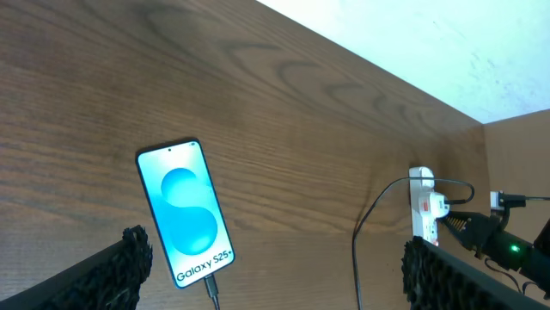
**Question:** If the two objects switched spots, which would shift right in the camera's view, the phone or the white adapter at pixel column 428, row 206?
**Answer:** the phone

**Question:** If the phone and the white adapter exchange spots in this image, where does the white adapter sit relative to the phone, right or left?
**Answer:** left

